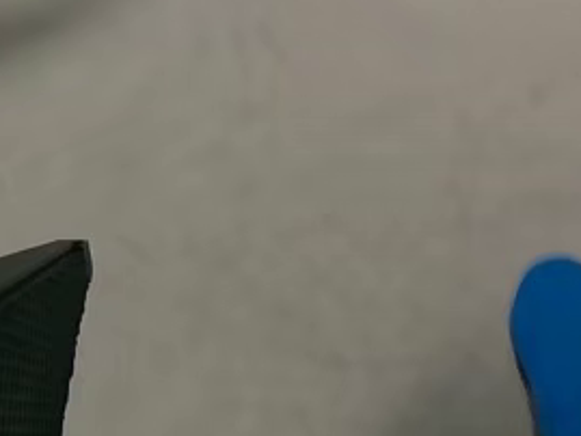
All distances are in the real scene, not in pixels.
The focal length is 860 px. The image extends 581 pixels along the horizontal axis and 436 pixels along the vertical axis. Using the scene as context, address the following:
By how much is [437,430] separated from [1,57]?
0.14 meters

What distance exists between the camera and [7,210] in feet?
0.63

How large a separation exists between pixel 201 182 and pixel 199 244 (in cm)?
1.5

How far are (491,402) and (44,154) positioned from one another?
0.372 feet

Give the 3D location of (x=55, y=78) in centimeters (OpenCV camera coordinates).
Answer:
(-5.8, -3.4, 20.8)

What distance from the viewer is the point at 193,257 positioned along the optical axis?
0.18 metres

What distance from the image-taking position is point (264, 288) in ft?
0.57

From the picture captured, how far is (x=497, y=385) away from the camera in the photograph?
0.519 ft

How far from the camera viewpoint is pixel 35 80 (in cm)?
20.8

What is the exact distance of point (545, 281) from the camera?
161 mm

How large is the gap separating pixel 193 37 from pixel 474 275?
91 millimetres

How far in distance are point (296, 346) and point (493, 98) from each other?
0.07 m

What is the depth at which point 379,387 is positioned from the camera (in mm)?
161

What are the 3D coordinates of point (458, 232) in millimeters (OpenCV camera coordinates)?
(34, 3, 175)

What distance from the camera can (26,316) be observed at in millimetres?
82

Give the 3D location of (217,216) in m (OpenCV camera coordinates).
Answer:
(-0.016, 0.000, 0.184)

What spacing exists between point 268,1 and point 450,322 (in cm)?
9.4

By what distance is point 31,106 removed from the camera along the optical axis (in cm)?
20.4
